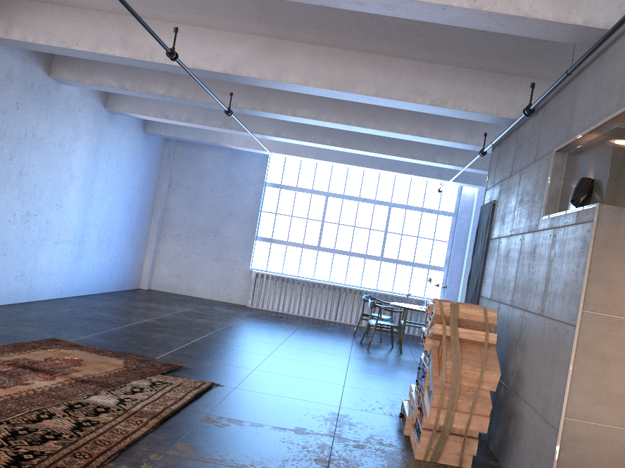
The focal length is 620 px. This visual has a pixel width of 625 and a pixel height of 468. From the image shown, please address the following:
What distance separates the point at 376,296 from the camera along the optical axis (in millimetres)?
14472

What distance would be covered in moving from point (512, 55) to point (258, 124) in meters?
5.70

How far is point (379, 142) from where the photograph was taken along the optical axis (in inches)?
441

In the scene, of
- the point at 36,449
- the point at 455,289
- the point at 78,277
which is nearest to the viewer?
the point at 36,449

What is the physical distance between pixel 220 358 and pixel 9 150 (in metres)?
4.25

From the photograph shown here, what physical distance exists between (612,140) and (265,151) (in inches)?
384

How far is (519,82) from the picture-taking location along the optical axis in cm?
726

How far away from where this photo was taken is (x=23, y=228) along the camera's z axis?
9647 millimetres

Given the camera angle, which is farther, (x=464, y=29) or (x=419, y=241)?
(x=419, y=241)

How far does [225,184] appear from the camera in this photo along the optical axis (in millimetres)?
15063

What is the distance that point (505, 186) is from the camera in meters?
7.01

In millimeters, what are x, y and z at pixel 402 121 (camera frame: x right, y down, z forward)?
(1326, -1658, 9196)

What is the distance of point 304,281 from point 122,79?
267 inches

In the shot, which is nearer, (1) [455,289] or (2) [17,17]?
(2) [17,17]

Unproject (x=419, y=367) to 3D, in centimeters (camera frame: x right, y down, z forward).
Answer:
(102, 128, 587)

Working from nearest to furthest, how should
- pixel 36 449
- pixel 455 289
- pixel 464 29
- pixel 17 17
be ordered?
pixel 36 449 → pixel 464 29 → pixel 17 17 → pixel 455 289

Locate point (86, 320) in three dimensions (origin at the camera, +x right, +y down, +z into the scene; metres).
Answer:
(-3.26, 1.26, 9.18)

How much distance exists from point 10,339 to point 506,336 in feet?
17.7

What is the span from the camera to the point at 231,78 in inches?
306

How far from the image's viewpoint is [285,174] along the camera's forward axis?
15060mm

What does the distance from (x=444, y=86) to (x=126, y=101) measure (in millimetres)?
6598

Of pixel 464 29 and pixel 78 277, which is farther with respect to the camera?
pixel 78 277

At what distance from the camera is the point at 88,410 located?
4929 millimetres
